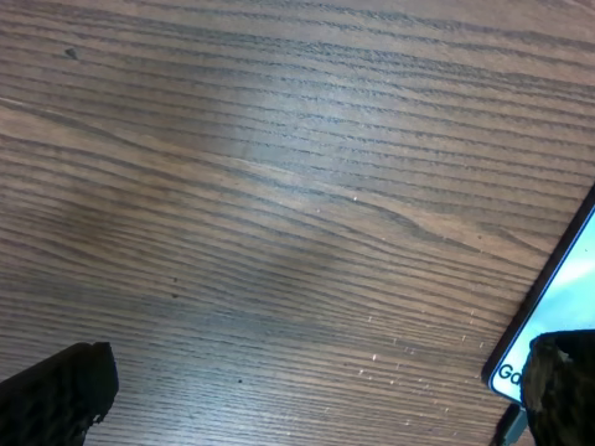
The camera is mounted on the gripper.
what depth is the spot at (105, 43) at Around 6.7 in.
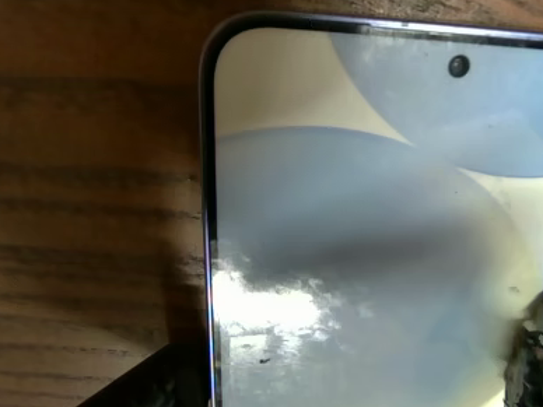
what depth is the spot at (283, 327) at Around 3.6 in.
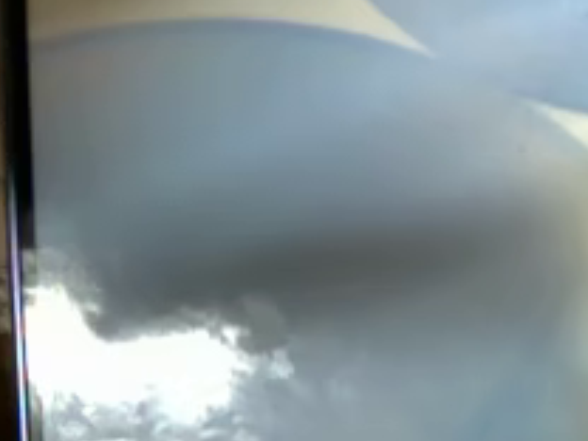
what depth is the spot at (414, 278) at Around 3.5 in.
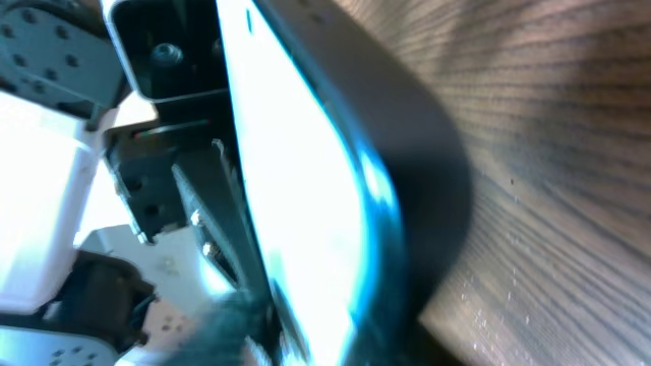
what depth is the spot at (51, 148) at Around 7.8 in.
